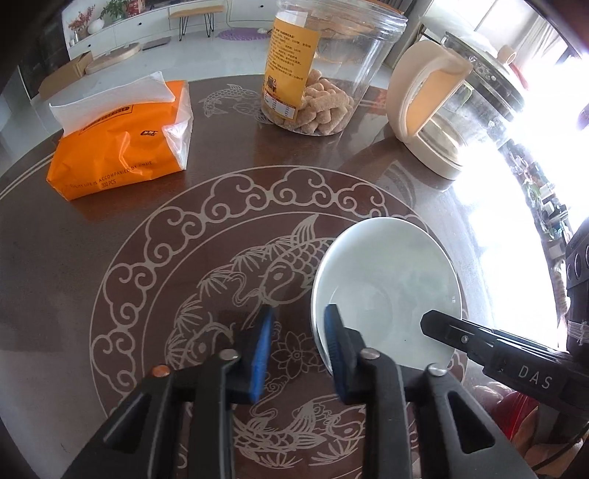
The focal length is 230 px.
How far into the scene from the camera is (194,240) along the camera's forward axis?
0.524 ft

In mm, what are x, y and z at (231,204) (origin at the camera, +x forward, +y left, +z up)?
(176, 54, 40)

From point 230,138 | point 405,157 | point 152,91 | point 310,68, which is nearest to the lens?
point 152,91

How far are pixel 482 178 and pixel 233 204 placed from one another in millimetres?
431

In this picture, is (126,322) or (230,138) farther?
(230,138)

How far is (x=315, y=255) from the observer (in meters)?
0.177

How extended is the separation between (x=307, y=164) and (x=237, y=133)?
0.261 feet

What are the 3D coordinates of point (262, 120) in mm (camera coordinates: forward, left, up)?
(214, 39, 145)

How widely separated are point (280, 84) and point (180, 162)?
0.369ft

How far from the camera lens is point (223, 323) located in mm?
146

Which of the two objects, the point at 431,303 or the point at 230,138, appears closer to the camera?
the point at 431,303

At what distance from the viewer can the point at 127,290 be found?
13.5cm

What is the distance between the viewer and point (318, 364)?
0.151 m

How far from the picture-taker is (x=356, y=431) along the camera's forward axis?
137 mm

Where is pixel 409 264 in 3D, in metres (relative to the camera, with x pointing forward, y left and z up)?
(0.148, -0.080, -0.008)

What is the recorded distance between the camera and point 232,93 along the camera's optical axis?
22.3 centimetres

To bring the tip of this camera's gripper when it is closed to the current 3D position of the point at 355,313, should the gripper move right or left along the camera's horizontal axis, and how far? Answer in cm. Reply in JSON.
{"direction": "right", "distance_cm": 4.1}

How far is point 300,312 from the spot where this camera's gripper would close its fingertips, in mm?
31

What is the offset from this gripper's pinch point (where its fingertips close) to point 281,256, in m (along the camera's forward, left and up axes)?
(0.041, 0.012, 0.033)

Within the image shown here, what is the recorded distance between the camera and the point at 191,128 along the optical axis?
18.4cm

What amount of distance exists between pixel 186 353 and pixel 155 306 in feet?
0.132

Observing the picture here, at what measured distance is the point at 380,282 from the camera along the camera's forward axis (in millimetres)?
156

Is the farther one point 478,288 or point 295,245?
point 478,288

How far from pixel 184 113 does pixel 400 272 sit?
21.1cm

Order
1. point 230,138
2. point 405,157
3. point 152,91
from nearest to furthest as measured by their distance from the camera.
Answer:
point 152,91 → point 230,138 → point 405,157

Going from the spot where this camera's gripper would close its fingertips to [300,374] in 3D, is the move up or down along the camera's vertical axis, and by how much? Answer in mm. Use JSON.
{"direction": "down", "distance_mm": 51}

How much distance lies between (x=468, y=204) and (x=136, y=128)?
0.401m
